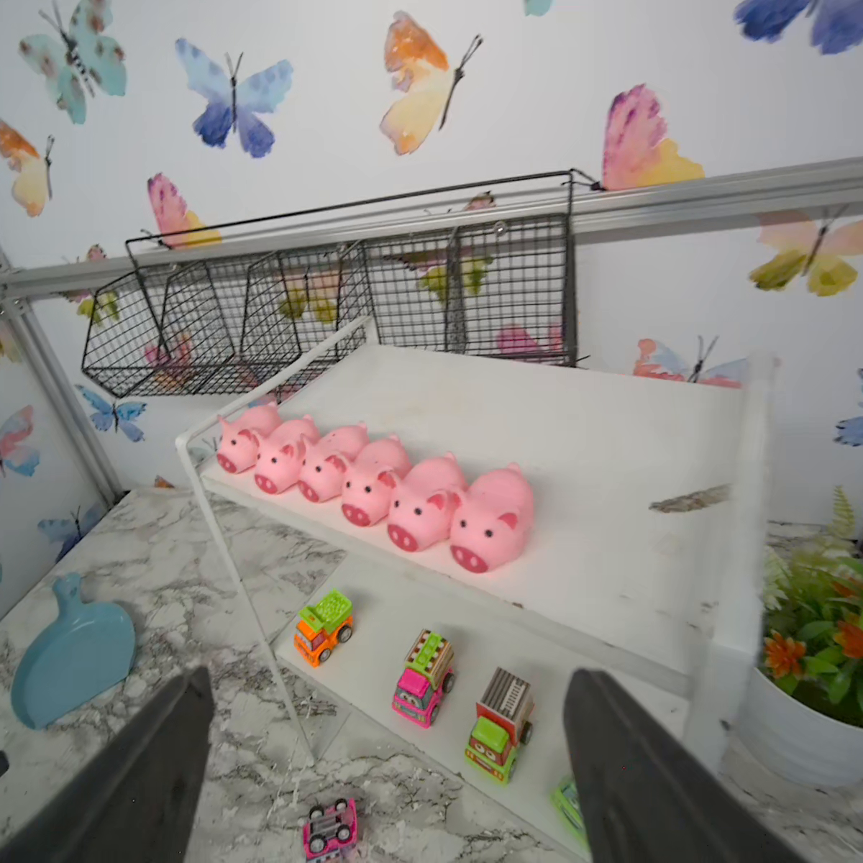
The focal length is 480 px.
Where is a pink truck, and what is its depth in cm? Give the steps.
Pixel: (329, 827)
Edge pixels: (302, 831), (358, 829)
Apparent size = sqrt((358 - 302)^2 + (831 - 829)^2) = 56 px
Physical size: about 5.2 cm
Depth = focal length * physical size / apparent size = 480 * 5.2 / 56 = 44.6 cm
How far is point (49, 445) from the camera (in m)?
0.845
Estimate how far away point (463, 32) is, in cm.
46.6
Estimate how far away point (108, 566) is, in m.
0.769
